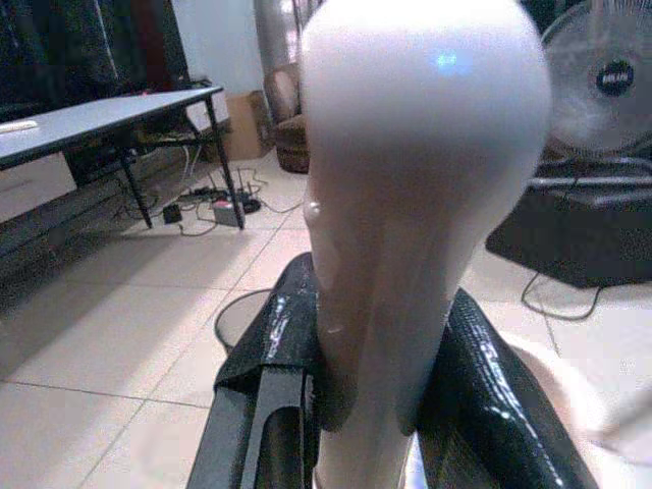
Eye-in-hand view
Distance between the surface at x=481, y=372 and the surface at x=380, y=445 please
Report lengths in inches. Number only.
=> 1.0
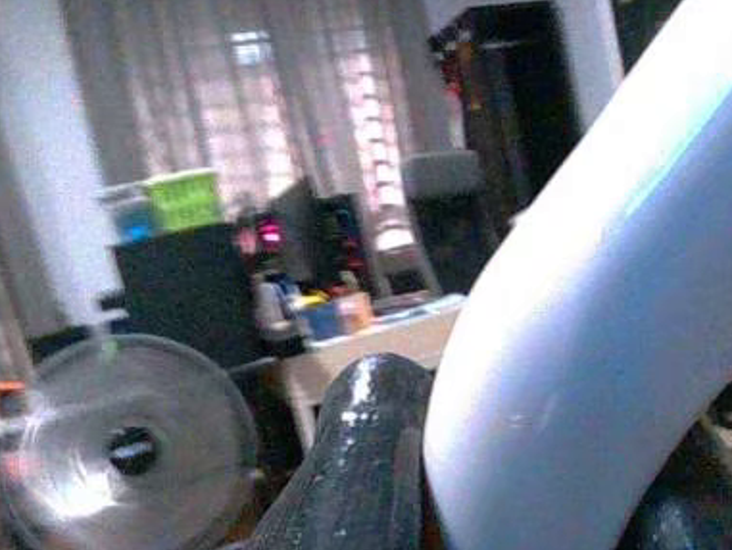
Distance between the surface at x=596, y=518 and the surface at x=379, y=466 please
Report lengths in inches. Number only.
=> 0.7
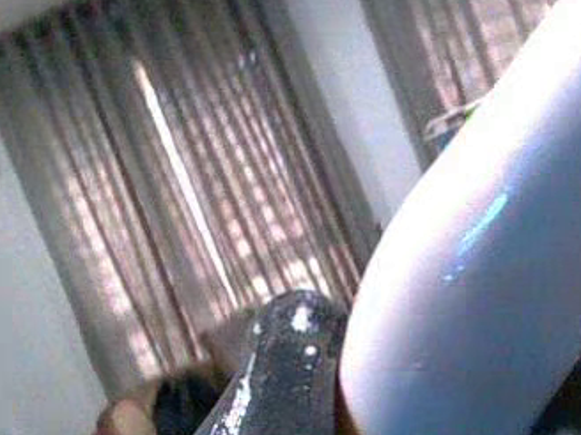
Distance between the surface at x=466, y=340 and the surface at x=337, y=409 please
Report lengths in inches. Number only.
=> 0.6
